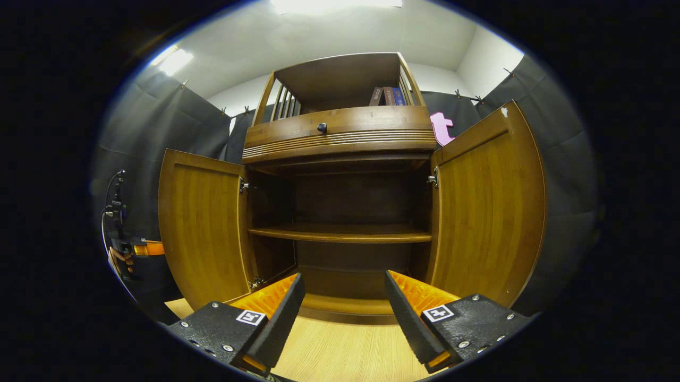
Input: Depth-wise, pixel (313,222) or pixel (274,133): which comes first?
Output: Pixel (274,133).
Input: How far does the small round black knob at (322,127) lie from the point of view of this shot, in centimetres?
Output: 41.2 cm.
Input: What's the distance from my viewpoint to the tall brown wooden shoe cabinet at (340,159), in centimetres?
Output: 42.9 cm.
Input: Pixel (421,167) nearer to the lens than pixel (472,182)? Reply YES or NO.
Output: NO.
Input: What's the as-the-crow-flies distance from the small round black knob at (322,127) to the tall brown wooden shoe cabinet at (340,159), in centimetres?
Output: 11.1 cm.
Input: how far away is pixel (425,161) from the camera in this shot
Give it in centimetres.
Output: 40.7 cm.
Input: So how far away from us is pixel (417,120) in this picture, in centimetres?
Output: 37.7 cm.
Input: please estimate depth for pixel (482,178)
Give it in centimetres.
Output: 18.7 cm.
